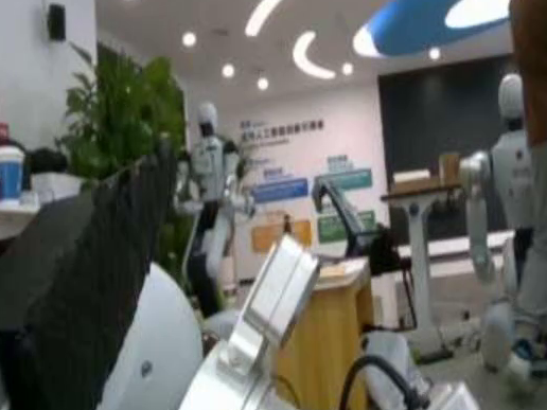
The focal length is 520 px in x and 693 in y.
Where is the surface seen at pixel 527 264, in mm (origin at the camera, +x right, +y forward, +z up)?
(1180, 2273, -210)

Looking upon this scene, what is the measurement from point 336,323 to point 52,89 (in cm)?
263.3

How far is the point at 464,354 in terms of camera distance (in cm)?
284.1

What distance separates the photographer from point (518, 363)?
86.52 inches

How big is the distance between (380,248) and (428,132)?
11.640 feet

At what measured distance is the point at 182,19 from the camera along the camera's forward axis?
598.8 cm

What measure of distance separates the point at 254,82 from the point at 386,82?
178.2cm

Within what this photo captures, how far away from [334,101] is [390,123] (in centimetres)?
78.8

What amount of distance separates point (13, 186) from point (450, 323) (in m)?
2.673

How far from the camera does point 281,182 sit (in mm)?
6917

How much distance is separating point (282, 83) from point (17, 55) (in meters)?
3.897

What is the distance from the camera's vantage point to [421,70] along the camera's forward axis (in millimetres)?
6601

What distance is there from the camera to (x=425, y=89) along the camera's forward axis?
6575mm

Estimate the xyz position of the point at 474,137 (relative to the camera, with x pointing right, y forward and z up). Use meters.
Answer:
(2.586, 6.331, 0.650)

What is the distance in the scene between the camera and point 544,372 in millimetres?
2169

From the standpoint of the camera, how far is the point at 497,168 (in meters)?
2.574

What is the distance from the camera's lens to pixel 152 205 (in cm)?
12.1

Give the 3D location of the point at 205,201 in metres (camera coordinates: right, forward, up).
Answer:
(-0.520, 4.231, 0.025)
